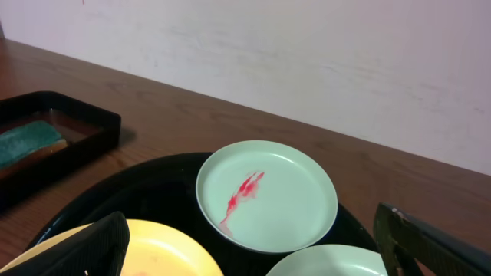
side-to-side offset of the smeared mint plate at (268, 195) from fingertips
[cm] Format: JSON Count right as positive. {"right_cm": 3.3}
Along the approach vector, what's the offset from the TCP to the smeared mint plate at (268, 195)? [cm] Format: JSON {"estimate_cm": 20.7}
